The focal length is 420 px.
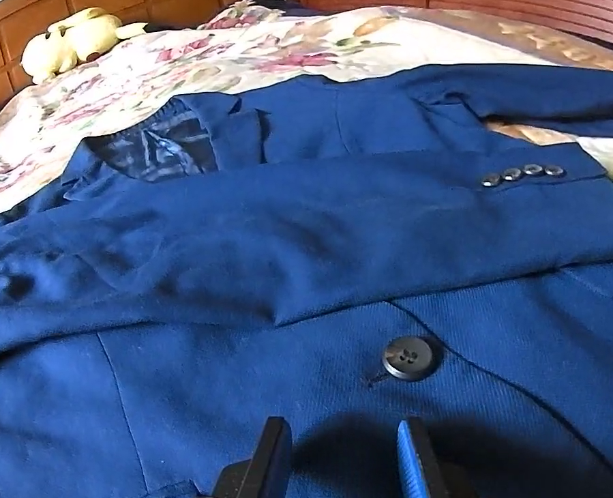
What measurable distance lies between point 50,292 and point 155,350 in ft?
0.336

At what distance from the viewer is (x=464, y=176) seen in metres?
0.262

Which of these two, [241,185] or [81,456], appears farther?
[241,185]

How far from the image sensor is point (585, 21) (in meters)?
0.614

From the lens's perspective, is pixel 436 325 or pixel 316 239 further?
pixel 316 239

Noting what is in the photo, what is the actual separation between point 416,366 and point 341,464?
4.7cm

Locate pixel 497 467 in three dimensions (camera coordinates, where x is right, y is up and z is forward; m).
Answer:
(0.063, -0.070, 0.114)

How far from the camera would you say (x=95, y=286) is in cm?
22.6

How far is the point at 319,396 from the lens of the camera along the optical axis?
0.483ft

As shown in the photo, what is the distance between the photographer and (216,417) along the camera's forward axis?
0.484 feet

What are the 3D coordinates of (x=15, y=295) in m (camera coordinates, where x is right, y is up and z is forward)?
(-0.192, -0.020, 0.226)

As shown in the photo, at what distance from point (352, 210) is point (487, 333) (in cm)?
11.7

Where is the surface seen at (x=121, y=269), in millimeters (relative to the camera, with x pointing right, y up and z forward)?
(-113, -8, 238)

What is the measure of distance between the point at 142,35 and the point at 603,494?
153.6 cm

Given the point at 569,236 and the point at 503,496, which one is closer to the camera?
the point at 503,496

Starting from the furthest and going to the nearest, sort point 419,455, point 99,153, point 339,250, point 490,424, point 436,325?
1. point 99,153
2. point 339,250
3. point 436,325
4. point 490,424
5. point 419,455

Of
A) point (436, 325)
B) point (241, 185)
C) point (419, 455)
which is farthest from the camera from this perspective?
point (241, 185)

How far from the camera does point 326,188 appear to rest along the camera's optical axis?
27.8 cm

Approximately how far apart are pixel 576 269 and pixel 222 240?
19.3cm

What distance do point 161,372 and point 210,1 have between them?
173.2cm

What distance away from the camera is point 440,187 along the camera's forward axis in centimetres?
25.4

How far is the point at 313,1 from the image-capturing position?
1367 millimetres

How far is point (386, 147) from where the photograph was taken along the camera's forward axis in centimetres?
32.5
